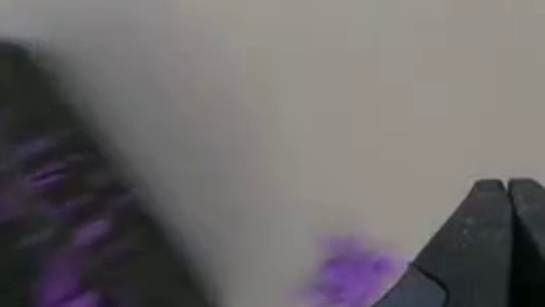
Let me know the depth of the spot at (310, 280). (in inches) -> 8
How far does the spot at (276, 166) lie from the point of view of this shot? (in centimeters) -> 19
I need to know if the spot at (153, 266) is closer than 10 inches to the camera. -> yes
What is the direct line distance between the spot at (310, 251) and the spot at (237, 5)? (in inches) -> 3
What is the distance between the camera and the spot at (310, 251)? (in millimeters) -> 192
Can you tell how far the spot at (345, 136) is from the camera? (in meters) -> 0.18
